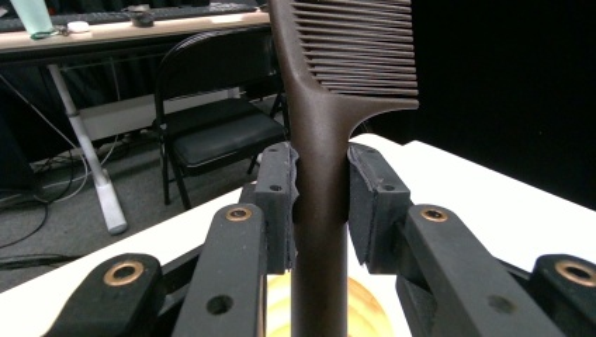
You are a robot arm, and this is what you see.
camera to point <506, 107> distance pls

95.1 cm

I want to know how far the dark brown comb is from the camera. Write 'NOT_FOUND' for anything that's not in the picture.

10.2 cm

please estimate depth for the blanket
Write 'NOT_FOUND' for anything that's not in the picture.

NOT_FOUND

